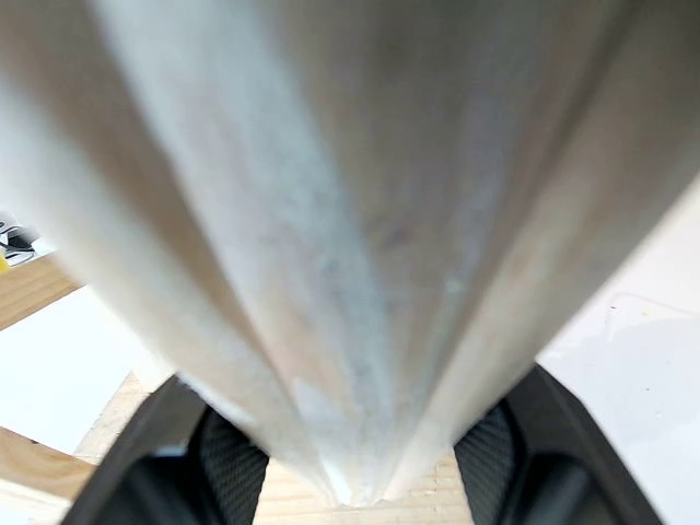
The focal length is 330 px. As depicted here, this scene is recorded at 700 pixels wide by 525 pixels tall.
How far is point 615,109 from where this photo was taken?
0.065 m

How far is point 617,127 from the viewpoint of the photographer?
67 mm

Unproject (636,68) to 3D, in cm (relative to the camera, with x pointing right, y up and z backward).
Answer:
(5.6, 4.4, -6.5)

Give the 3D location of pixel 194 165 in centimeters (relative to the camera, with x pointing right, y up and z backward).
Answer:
(-3.1, 2.3, -6.3)

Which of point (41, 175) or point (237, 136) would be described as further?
point (41, 175)

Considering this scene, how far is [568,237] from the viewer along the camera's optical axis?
0.214 feet

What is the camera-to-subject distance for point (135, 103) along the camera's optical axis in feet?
0.215

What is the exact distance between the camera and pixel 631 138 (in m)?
0.069

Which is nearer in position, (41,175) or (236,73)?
(236,73)

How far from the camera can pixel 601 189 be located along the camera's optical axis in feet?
0.226

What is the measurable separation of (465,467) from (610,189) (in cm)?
6.6

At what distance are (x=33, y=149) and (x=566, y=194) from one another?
119 millimetres

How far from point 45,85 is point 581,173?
0.378 ft

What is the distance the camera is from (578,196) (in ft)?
0.213

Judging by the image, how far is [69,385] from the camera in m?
0.280

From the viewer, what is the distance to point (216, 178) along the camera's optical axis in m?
0.061

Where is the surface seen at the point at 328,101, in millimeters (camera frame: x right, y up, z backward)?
(-5, 31, -56)

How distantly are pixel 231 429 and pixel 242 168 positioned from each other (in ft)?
0.155

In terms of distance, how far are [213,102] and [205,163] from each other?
11 millimetres

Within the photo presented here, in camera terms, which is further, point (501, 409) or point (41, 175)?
point (41, 175)
